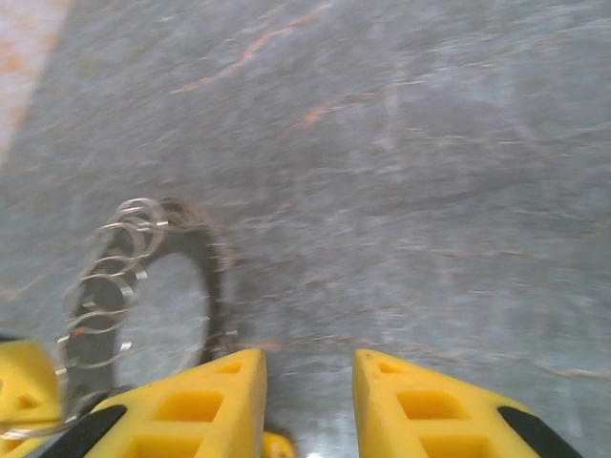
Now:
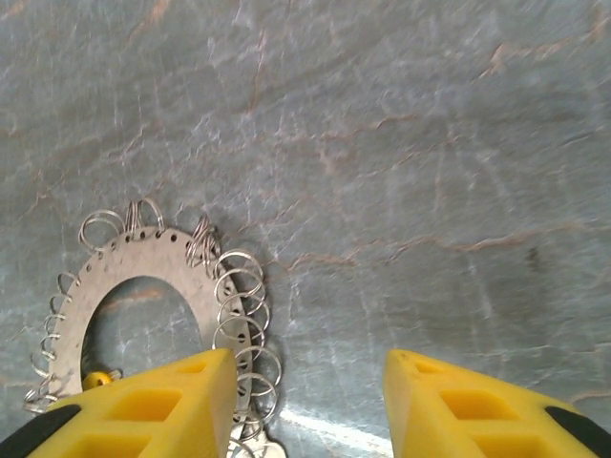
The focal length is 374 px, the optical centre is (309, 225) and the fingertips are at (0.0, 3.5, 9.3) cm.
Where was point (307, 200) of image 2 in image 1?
[423, 301]
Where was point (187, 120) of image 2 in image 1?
[325, 210]
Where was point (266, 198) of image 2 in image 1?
[387, 291]
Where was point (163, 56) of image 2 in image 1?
[311, 154]
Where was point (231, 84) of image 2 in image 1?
[368, 191]
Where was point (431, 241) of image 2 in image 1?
[530, 359]
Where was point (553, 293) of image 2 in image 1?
out of view
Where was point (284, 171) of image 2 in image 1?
[406, 272]
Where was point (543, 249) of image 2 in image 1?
out of view
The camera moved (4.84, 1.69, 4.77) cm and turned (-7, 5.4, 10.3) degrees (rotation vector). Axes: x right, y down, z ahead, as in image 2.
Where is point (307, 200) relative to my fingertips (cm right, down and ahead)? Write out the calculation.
Same point in image 1: (423, 301)
Lens distortion: small
Without the rotation = (423, 301) rotated by (7, -5.4, -10.3) degrees = (391, 236)
Shift in x = 391 - 307 = 84 px
Pixels from centre = 391 - 309 = 82 px
Depth = (focal length · move right - pixels from centre · move ahead) / shift = (374 · 4.84 - 82 · 4.77) / 84 = (1810.16 - 391.14) / 84 = 1419.02 / 84 = 16.9 cm
Right of the camera = (x - centre x) · depth / focal length = (307 - 309) · 16.9 / 374 = -0.1 cm
Down from the camera = (y - centre y) · depth / focal length = (200 - 225) · 16.9 / 374 = -1.1 cm
Offset = (right, down, depth) - fingertips = (-0.1, -1.1, 16.9) - (0.0, 3.5, 9.3) = (-0.1, -4.6, 7.6) cm
If I closed now, would that point be between the fingertips? no
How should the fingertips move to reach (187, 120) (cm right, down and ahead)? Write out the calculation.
Same point in image 1: (325, 210)
Lens distortion: small
Without the rotation = (325, 210) rotated by (7, -5.4, -10.3) degrees = (283, 164)
Shift in x = 283 - 187 = 96 px
Pixels from centre = 283 - 309 = -26 px
Depth = (focal length · move right - pixels from centre · move ahead) / shift = (374 · 4.84 - (-26) · 4.77) / 96 = (1810.16 - (-124.02)) / 96 = 1934.18 / 96 = 20.1 cm
Right of the camera = (x - centre x) · depth / focal length = (187 - 309) · 20.1 / 374 = -6.6 cm
Down from the camera = (y - centre y) · depth / focal length = (120 - 225) · 20.1 / 374 = -5.6 cm
Offset = (right, down, depth) - fingertips = (-6.6, -5.6, 20.1) - (0.0, 3.5, 9.3) = (-6.6, -9.1, 10.8) cm
If I closed now, would that point be between the fingertips? no
